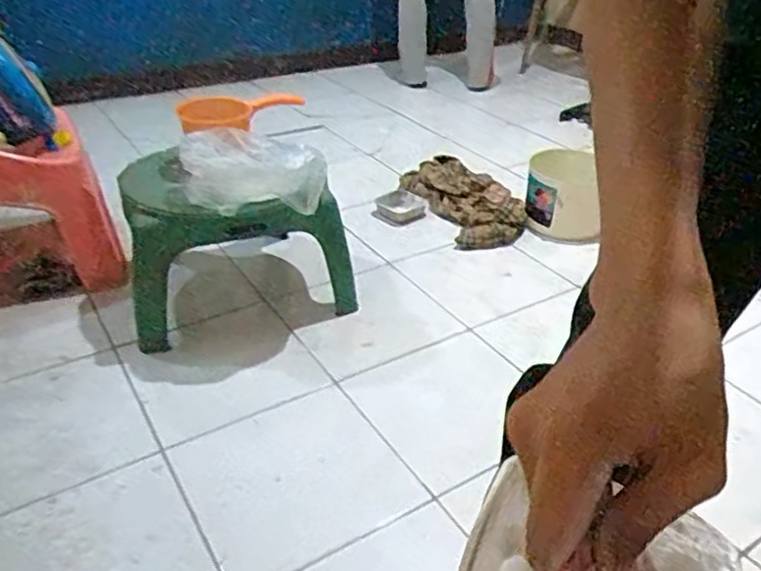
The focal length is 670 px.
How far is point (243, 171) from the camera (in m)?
1.11
